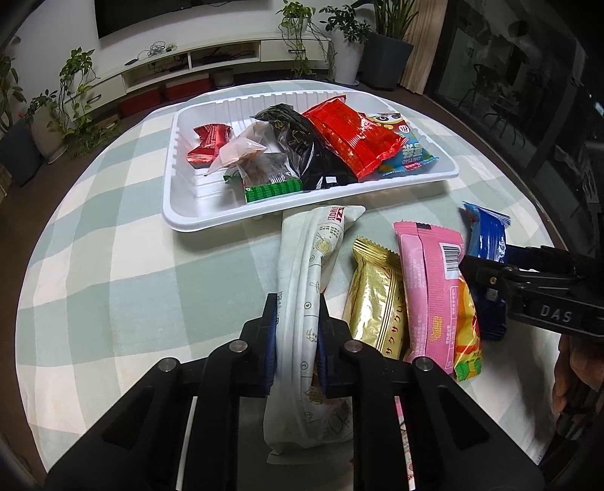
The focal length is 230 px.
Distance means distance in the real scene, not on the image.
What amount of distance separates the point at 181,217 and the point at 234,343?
0.295 feet

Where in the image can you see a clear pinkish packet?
(242, 151)

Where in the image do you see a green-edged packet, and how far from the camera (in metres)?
(274,189), 0.155 metres

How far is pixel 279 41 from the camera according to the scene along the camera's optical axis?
1.150 m

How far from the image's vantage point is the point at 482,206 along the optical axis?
206 millimetres

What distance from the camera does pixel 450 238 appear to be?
4.62 inches

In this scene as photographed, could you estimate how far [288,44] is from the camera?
118.3 cm

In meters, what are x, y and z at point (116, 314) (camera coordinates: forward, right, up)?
(0.116, -0.119, -0.049)

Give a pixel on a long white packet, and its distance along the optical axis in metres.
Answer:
(321, 242), 0.114 metres

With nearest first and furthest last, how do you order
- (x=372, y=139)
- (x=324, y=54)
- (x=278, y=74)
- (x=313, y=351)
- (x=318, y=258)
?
(x=313, y=351), (x=318, y=258), (x=372, y=139), (x=324, y=54), (x=278, y=74)

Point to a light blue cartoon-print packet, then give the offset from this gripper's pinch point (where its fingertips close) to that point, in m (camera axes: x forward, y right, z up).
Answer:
(406, 155), offset (0.068, 0.109, 0.119)

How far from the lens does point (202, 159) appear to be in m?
0.195

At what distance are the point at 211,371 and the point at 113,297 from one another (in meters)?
0.117

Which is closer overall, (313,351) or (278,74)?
(313,351)

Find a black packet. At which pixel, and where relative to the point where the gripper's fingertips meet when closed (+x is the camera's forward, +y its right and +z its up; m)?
(306, 151), offset (0.044, 0.009, 0.106)

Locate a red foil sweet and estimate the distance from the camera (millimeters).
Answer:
[208,145], 198 millimeters

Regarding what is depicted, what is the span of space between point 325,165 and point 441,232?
0.095 metres

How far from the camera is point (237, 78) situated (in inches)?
58.55

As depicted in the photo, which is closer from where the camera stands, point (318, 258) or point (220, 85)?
point (318, 258)

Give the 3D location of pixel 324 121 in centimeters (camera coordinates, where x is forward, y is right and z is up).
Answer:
(20.2, 2.8, 11.6)

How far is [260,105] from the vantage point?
0.252 m

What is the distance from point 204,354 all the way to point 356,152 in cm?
19.0

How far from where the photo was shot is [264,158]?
0.577 feet
